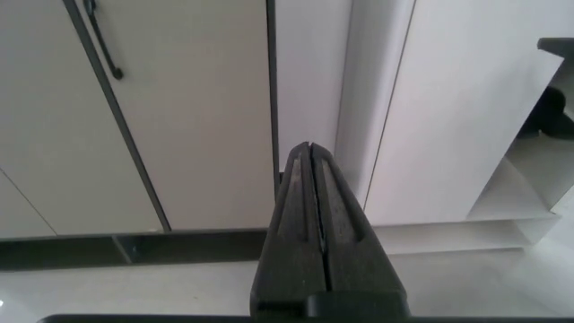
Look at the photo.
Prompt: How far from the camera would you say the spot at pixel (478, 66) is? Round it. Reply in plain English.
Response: Relative to the camera, the spot at pixel (478, 66) sits at a depth of 43 centimeters.

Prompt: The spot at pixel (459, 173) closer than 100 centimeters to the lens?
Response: yes

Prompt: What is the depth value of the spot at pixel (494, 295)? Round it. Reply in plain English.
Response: The estimated depth of the spot at pixel (494, 295) from the camera is 66 centimeters.

